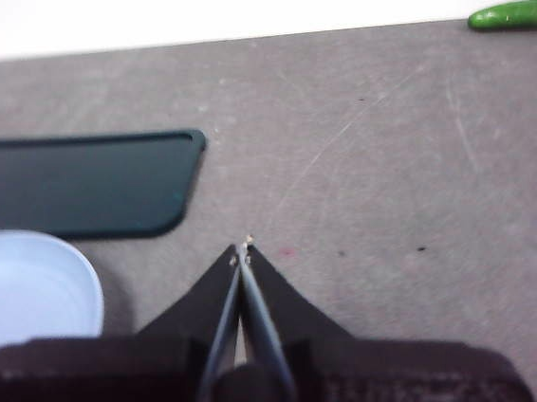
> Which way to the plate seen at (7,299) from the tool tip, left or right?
Left for the plate seen at (7,299).
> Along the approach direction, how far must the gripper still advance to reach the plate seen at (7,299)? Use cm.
Roughly 14.2 cm ahead of the tips.
